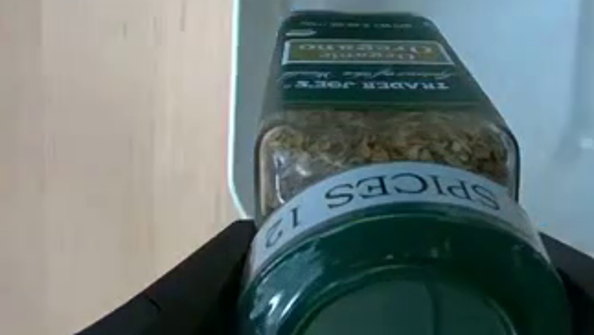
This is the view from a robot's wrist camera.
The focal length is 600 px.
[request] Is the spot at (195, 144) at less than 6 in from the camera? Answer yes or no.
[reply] no
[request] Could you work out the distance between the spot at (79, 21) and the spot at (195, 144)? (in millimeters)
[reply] 68 mm
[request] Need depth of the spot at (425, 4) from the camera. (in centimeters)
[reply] 23.5 cm
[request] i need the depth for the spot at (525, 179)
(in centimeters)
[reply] 25.0 cm
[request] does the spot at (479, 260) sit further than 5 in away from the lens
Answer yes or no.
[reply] no
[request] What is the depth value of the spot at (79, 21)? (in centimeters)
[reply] 24.2 cm
